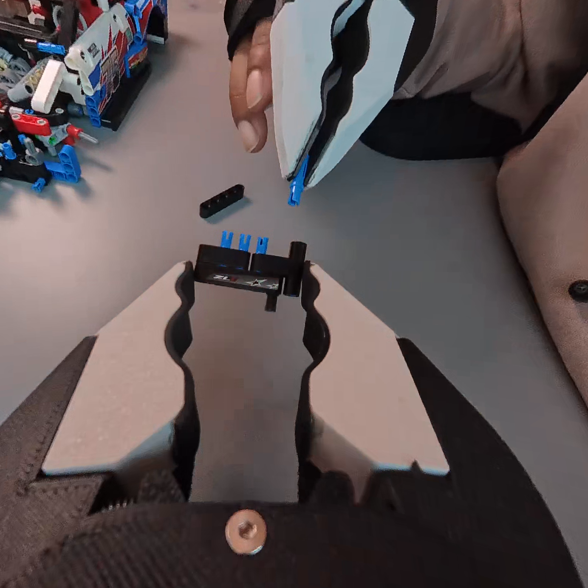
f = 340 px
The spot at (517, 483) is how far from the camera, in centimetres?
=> 6.6 centimetres
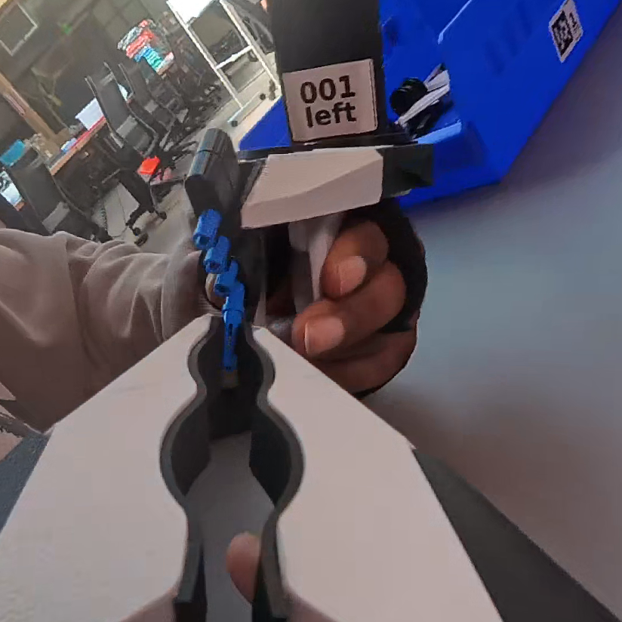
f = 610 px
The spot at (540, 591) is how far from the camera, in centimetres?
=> 7.2 centimetres
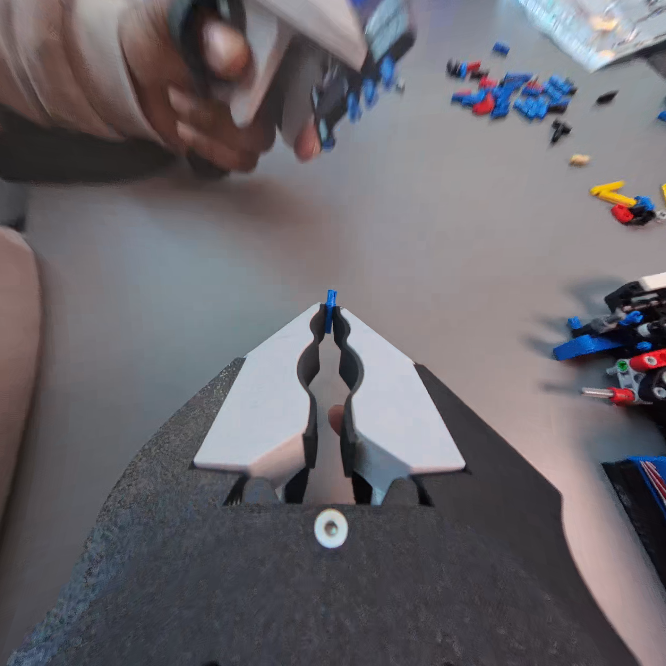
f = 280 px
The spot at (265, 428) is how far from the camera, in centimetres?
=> 7.2 centimetres
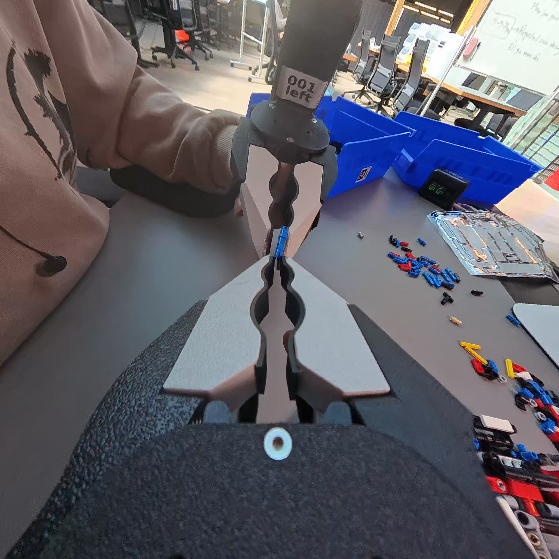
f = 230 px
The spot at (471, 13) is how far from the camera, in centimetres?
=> 364.0 centimetres
